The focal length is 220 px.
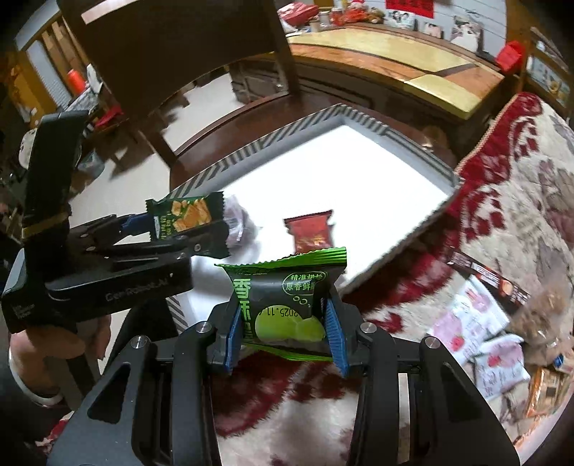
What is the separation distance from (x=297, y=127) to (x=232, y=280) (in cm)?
26.8

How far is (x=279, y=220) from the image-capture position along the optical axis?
0.248 metres

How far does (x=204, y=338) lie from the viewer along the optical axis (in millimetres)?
72

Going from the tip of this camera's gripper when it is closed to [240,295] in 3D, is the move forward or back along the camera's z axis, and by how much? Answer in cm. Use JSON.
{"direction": "back", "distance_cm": 3.1}

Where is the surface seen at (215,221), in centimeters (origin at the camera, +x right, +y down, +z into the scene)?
(-5.1, -0.9, 15.7)

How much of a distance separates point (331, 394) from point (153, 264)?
177 millimetres

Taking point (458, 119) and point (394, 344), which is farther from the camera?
point (458, 119)

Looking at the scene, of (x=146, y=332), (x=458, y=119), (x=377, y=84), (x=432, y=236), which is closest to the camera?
(x=146, y=332)

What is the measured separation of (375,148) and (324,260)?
24.7 cm

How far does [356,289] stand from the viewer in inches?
8.10

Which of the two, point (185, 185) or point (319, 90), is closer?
point (185, 185)

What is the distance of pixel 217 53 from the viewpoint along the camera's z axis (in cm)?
29.9

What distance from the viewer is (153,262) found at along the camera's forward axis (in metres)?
0.094

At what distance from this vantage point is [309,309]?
0.308ft

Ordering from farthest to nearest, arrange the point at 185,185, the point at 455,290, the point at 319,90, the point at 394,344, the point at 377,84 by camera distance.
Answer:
the point at 319,90
the point at 377,84
the point at 185,185
the point at 455,290
the point at 394,344

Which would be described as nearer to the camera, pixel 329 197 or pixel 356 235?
pixel 356 235

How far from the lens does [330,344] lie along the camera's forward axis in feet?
0.288

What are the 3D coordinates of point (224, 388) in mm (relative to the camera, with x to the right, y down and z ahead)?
(-60, 153, 176)

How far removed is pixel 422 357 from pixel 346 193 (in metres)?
0.210

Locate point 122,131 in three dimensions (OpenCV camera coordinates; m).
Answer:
(-1.594, -1.019, 1.565)

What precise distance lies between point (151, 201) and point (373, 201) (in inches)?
9.11

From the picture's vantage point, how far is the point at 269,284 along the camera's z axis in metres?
0.097

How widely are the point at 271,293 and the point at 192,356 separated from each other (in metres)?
0.045

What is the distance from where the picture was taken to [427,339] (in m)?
0.066

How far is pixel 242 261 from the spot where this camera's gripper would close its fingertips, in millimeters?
110

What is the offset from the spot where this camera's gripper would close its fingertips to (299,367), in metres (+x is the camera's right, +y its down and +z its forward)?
(0.012, 0.085, 0.045)

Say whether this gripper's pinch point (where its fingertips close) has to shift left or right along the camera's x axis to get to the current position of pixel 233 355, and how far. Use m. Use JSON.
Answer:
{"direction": "left", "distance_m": 0.020}
